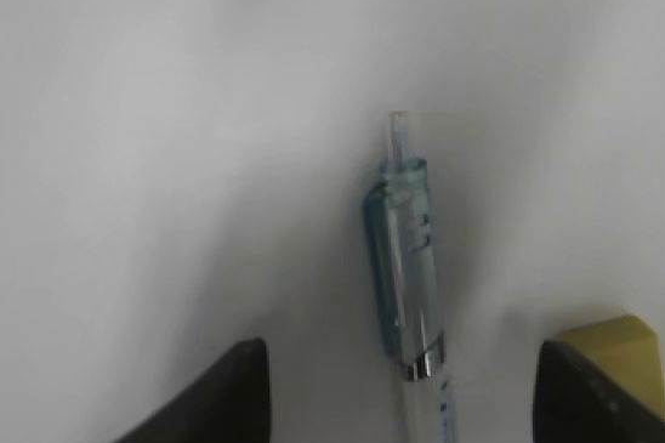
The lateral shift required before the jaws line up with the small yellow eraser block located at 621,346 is 5.3 cm right.
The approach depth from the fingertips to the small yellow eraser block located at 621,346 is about 2.1 cm.
